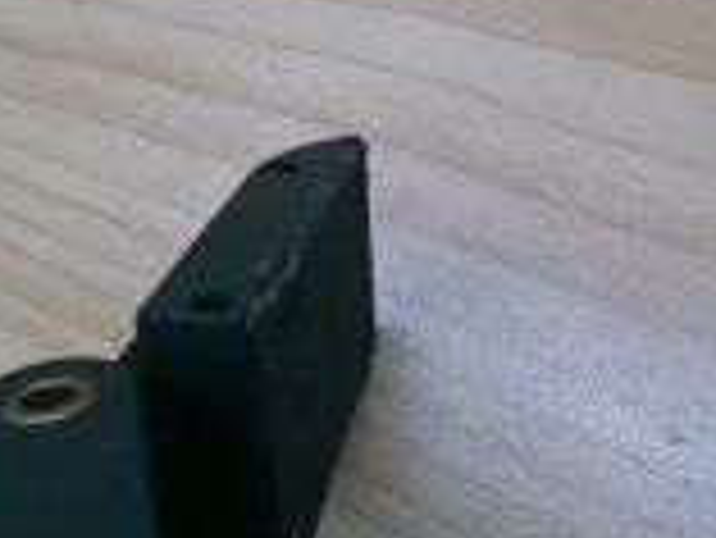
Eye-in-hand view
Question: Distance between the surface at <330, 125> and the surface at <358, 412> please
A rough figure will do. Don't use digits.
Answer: Four centimetres

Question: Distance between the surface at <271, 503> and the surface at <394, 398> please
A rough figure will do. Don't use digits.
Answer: Three centimetres

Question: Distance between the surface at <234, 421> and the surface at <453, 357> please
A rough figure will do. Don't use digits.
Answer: Four centimetres

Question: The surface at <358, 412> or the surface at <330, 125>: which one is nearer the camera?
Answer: The surface at <358, 412>

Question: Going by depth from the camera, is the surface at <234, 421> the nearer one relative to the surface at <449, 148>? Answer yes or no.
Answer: Yes

